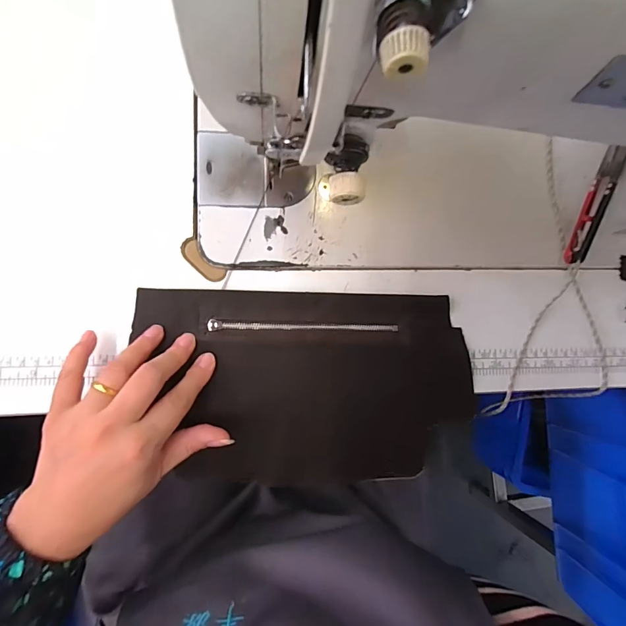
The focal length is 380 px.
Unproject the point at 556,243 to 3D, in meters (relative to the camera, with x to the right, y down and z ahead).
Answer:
(0.225, -0.064, 0.350)

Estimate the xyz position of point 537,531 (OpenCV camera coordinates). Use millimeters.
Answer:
(513, 499, 864)

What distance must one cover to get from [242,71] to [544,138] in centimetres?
31.9

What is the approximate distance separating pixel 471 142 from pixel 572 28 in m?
0.227

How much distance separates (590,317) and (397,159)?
227 millimetres

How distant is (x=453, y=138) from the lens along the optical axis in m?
0.349

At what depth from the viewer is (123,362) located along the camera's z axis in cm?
27.1

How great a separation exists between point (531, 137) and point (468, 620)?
1.275 feet

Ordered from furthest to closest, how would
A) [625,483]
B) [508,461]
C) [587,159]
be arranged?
1. [508,461]
2. [625,483]
3. [587,159]

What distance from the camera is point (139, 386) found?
25.7 centimetres

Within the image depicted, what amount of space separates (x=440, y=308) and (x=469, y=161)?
141mm

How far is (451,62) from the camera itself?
0.477ft

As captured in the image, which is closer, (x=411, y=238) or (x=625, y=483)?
(x=411, y=238)

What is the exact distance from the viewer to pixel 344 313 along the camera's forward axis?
325 mm

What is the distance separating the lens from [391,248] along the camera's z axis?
0.341 meters

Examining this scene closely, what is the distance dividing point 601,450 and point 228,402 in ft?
1.634

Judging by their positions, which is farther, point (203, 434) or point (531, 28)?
point (203, 434)

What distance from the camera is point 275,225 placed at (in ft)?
1.070

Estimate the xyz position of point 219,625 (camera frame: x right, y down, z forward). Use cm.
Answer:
(-6.1, 20.4, 24.7)

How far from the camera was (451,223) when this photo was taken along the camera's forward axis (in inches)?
13.90

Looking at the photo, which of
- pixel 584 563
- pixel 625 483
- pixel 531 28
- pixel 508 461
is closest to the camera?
pixel 531 28

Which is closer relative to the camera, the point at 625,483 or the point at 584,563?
the point at 625,483

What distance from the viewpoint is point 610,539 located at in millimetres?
488
